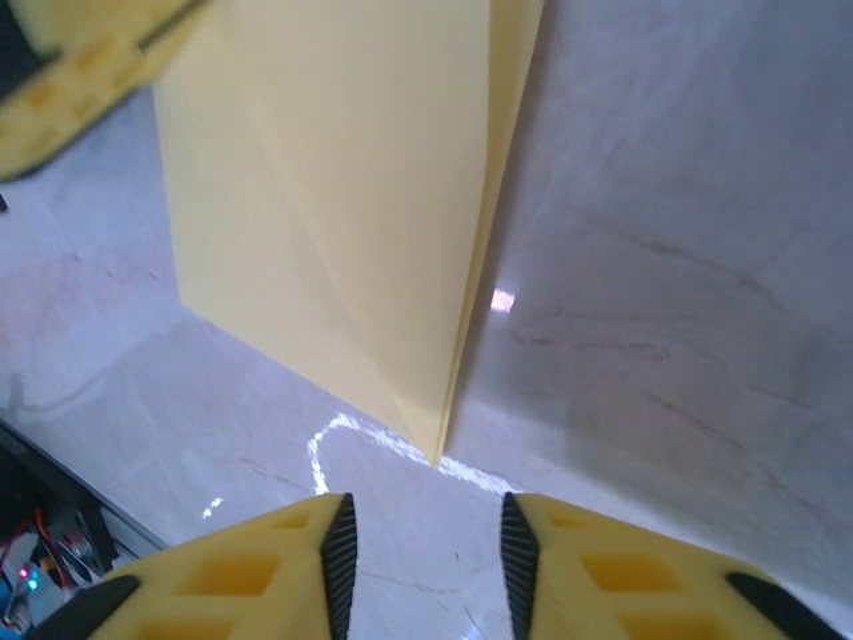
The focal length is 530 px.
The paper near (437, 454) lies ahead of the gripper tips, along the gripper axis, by 2.8 cm.
